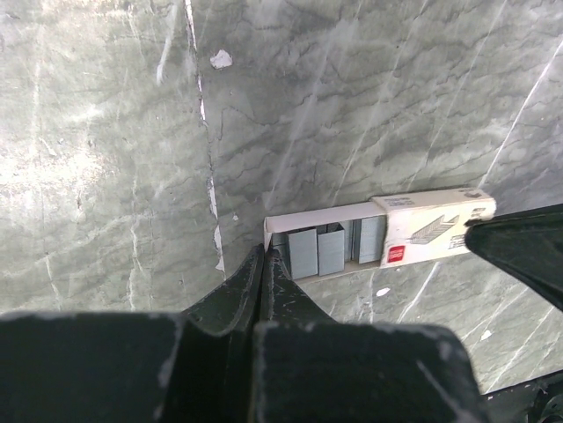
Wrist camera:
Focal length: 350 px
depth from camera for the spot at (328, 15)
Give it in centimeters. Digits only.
12.1
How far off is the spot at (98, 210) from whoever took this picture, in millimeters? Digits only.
129
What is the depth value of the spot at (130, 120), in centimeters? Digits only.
11.9
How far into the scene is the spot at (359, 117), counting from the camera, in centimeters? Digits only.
14.1
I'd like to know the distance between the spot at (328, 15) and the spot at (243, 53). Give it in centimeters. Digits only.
3.3
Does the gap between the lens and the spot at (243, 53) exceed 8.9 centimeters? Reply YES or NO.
YES
